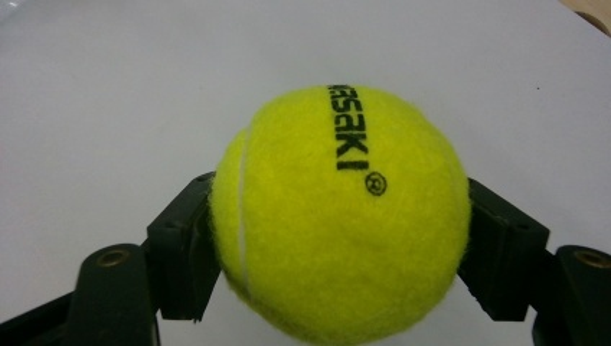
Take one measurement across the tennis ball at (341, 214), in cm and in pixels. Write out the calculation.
True size ~ 5.9 cm
Endpoints: (212, 214), (469, 214)
Apparent size = 469 - 212 = 257 px
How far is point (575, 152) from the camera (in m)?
0.200
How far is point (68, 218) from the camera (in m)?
0.194
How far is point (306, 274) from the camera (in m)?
0.062
